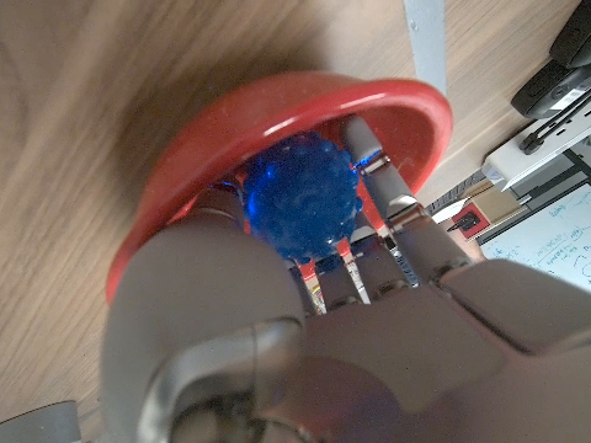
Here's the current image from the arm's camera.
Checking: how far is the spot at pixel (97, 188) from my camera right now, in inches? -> 4.1 inches, roughly.
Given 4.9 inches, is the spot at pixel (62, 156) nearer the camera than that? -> yes
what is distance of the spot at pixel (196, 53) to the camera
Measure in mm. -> It's 87 millimeters away.
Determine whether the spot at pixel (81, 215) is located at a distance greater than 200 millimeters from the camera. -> no
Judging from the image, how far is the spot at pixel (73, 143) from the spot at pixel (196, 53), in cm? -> About 4.9 centimeters.
